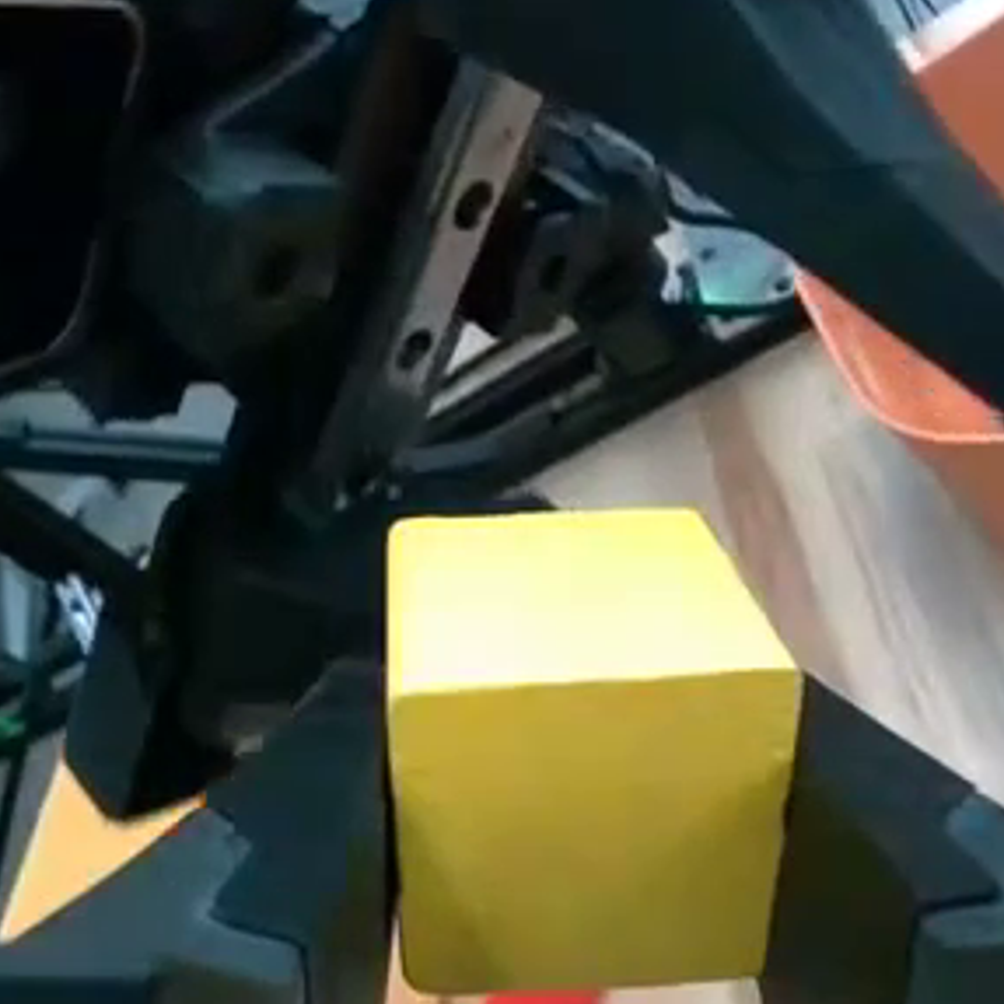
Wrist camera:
The span of the yellow block at x=592, y=673 from edge to edge is 1.2 inches.
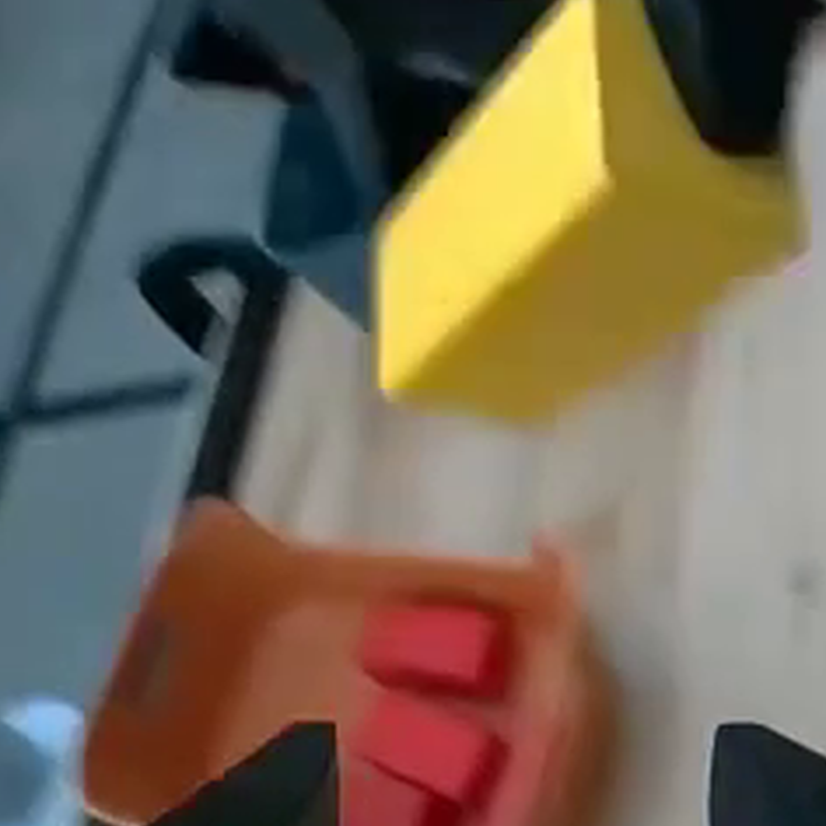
The span of the red block at x=432, y=645 from edge to edge is 1.5 inches.
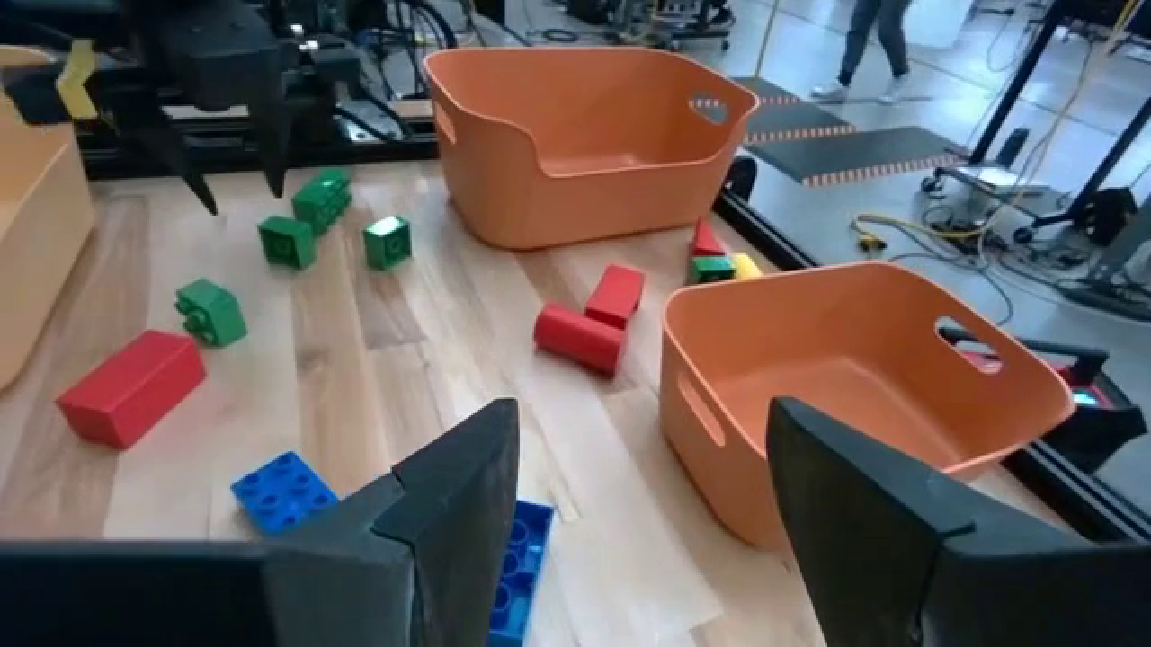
The span of the red cylinder from edge to edge is 1.2 inches.
